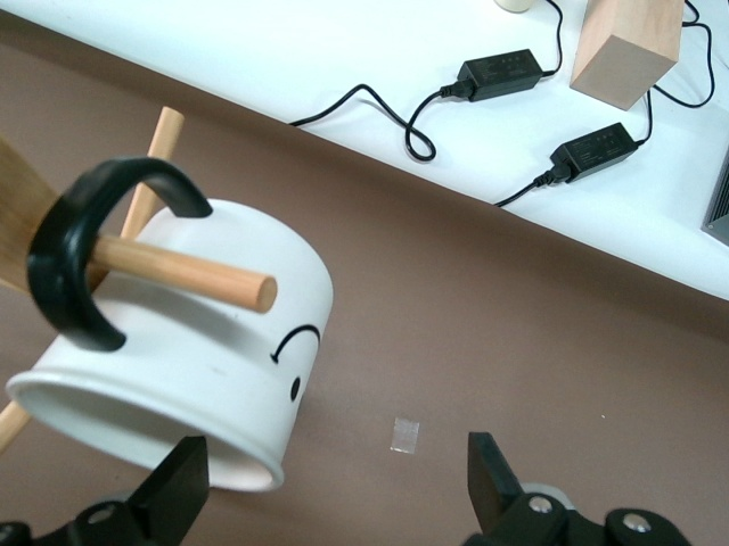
**Question:** For this image, determine the depth of point (629, 391). Measure in millimetres. Digits only.
**Answer:** 479

**Question:** Estimate how far the wooden block at (628, 50) lies from the wooden peg at (188, 271) in the physical scene. Measure in millimetres. Digits only.
**Answer:** 648

**Question:** Where along the depth axis is the wooden block at (628, 50), counting from the camera (millimetres)? Digits only.
**Answer:** 554

**Question:** distance camera the wooden peg at (188, 271)
Measure in millimetres. Digits only.
**Answer:** 109

**Question:** In this picture, how far from the camera is the cup at (193, 352) (millimetres)? Digits only.
**Answer:** 131

**Question:** Measured from the camera, is point (43, 154) farther than point (637, 257)? (yes/no)
**Answer:** No

**Question:** Now determine: point (398, 130) or point (236, 400), which is farther from the camera?
**Answer:** point (398, 130)

**Question:** Depth estimate for point (95, 112), please. Measure in millimetres. Digits only.
**Answer:** 479

